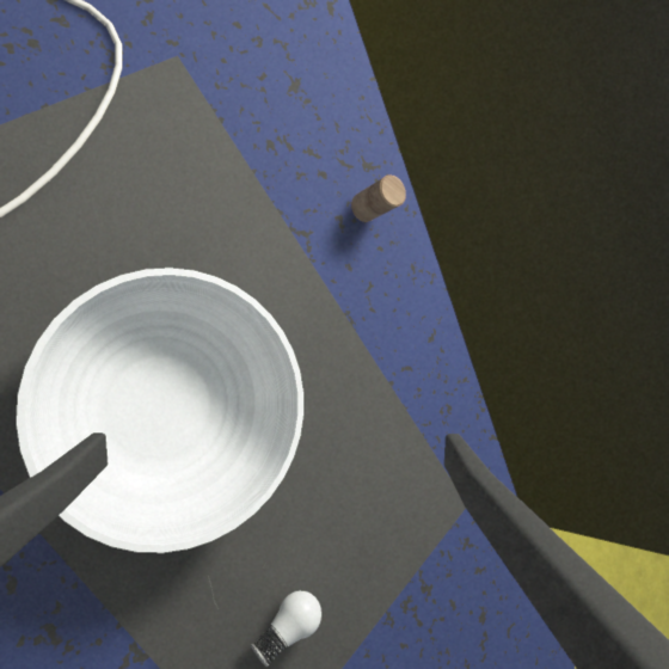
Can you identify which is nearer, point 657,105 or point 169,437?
point 169,437

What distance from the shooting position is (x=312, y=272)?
13.07 inches

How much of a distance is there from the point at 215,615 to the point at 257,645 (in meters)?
0.03

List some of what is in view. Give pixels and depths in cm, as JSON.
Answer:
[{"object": "cylinder", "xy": [379, 198], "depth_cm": 32.7}, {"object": "bulb", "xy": [289, 625], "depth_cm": 27.9}, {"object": "bowl", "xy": [165, 406], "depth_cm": 27.4}]

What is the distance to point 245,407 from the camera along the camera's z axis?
289mm

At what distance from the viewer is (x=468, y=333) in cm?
79.4

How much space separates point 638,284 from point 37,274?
56.4cm

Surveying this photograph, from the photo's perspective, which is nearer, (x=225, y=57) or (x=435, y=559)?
(x=225, y=57)

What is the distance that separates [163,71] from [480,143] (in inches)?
18.63

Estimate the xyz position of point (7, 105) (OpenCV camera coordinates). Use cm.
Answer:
(-15.8, -11.1, 25.6)

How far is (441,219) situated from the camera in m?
0.76

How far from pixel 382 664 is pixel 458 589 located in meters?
0.07

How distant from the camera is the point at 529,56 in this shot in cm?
58.0

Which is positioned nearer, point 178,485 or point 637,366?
point 178,485

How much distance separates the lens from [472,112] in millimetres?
662

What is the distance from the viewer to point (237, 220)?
0.31m

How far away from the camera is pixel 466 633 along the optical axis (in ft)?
1.19

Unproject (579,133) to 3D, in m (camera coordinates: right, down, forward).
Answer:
(0.261, -0.214, 0.564)
